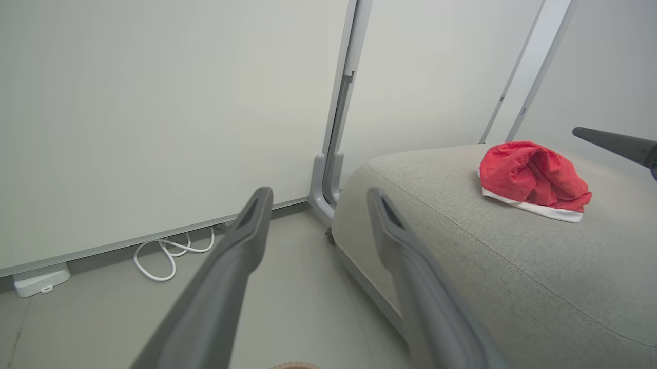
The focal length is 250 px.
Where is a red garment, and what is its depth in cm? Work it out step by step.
Pixel: (527, 173)
Edge pixels: (531, 203), (542, 147)
Size in the image = √((542 - 531)² + (203 - 147)²) = 57 px
True size ≈ 9.8 cm
Distance from the camera = focal length · true size / size in the image = 250 · 9.8 / 57 = 43.0 cm
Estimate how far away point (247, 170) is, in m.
0.688
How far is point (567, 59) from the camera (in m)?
1.063
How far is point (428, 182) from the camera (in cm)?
48.6
